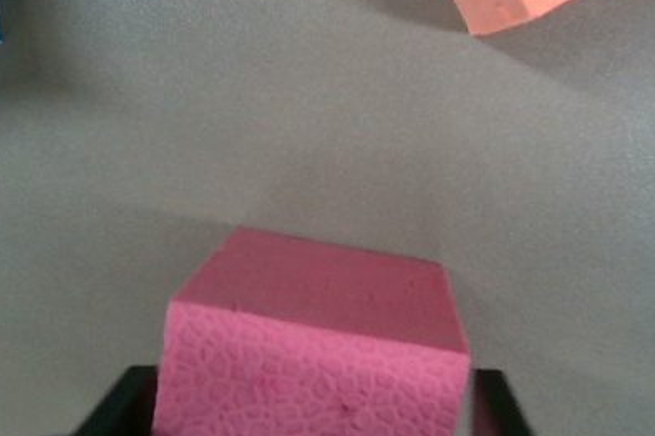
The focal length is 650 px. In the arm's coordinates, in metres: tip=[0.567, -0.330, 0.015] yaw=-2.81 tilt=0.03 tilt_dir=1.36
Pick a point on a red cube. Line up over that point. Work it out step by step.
Red cube: pixel (309, 420)
Going straight down, the gripper lands at: (314, 414)
Offset right in the image ~ 0.002 m
Offset up in the image ~ 0.018 m
Image right, in the arm's axes = (cos(yaw), sin(yaw)) = (cos(-2.81), sin(-2.81)) = (-0.946, -0.326)
Image up, in the arm's axes = (-sin(yaw), cos(yaw)) = (0.326, -0.946)
Move = offset right * image right + offset up * image up = 0.002 * (-0.946, -0.326) + 0.018 * (0.326, -0.946) = (0.004, -0.018) m
Target = tip + move = (0.567, -0.330) + (0.004, -0.018) = (0.571, -0.348) m
Distance to move = sqrt(0.004**2 + (-0.018)**2) = 0.018 m
Lined up already (within 0.02 m)? 0.018 < 0.02, so yes
